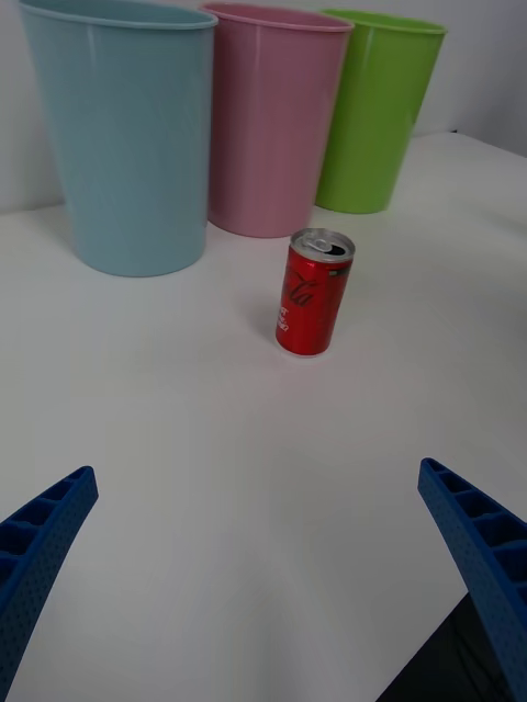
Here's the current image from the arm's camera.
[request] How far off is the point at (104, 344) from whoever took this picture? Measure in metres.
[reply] 0.384 m
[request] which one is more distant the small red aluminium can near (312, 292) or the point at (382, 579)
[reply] the small red aluminium can near (312, 292)
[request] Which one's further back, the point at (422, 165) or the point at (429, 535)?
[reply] the point at (422, 165)
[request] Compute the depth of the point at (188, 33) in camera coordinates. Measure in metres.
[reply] 0.336 m
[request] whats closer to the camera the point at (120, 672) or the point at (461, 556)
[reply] the point at (461, 556)
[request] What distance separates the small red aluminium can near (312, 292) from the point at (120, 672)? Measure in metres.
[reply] 0.269 m
